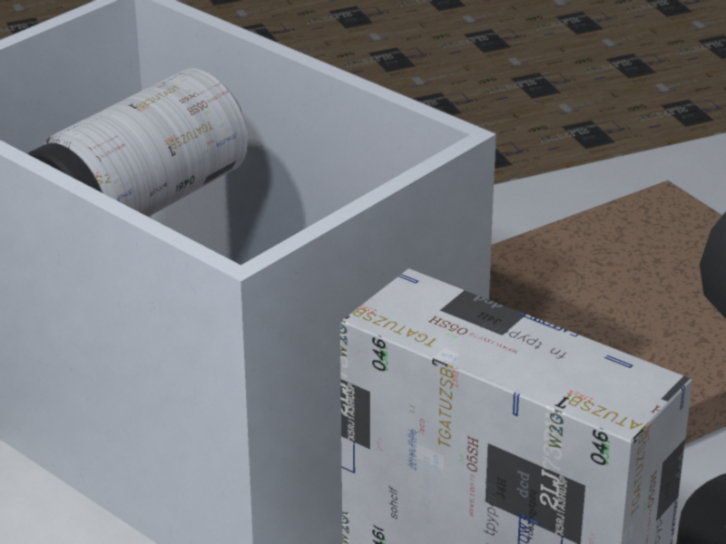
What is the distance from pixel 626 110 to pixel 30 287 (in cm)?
250.8

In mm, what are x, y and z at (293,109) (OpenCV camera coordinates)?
(-42, -99, 1127)

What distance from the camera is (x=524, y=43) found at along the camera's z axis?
3.678 meters

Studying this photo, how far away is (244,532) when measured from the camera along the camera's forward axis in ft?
3.293

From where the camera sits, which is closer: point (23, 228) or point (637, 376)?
point (637, 376)

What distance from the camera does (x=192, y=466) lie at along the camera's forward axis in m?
1.012

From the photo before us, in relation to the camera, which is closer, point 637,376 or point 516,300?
point 637,376

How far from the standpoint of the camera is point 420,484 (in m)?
0.926

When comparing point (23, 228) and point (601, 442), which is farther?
point (23, 228)

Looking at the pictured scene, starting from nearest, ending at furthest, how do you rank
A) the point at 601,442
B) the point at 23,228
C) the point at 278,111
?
the point at 601,442 < the point at 23,228 < the point at 278,111

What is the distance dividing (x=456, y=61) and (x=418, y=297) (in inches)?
107.50

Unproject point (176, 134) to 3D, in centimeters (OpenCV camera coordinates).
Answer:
(-10.7, -7.9, 106.3)

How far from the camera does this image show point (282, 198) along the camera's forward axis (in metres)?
1.172

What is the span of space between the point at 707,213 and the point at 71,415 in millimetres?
498

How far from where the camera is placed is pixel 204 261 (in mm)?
924

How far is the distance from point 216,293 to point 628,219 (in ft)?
1.546

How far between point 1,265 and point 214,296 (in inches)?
7.51

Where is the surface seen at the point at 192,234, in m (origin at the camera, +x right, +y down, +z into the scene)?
(-0.116, -0.026, 1.256)

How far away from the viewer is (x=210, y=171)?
1088 mm

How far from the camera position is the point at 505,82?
139.30 inches

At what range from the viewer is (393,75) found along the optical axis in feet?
11.695

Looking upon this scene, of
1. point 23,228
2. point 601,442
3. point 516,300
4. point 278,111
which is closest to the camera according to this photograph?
point 601,442

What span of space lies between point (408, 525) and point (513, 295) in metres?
0.321
